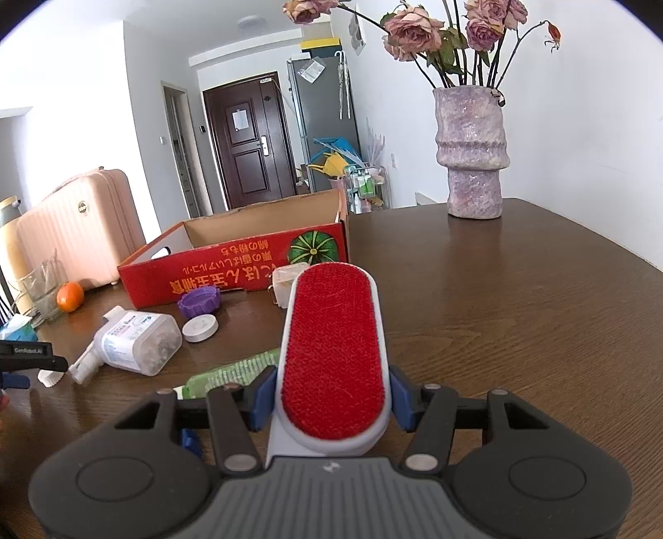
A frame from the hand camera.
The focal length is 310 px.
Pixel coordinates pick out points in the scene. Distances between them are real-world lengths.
distance from pixel x=414, y=319 to pixel x=182, y=83 is roughly 4.58 m
distance from pixel x=320, y=80 to pixel x=489, y=411 is roughly 3.20 m
The camera's distance to pixel x=489, y=411 comes out to 0.08 m.
